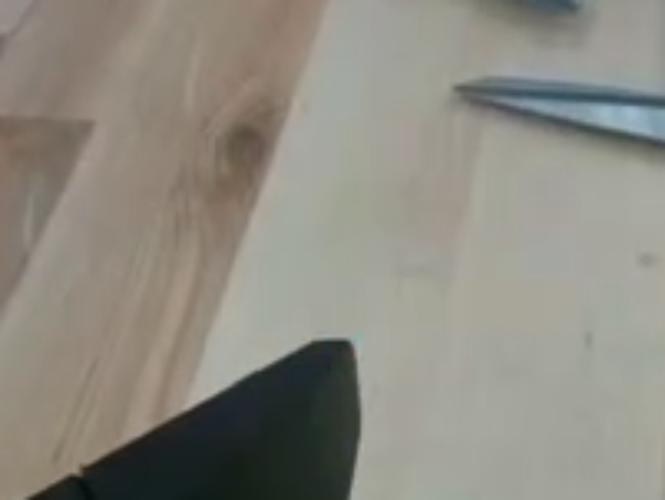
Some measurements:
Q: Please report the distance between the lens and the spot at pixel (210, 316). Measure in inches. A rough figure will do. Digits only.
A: 9
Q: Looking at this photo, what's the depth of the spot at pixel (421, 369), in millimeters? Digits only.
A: 201
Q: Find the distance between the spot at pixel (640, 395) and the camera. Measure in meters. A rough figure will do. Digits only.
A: 0.19
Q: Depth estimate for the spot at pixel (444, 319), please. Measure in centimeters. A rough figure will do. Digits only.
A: 21
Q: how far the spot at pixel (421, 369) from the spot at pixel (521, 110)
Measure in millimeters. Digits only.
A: 63
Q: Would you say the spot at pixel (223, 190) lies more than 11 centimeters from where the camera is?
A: Yep.
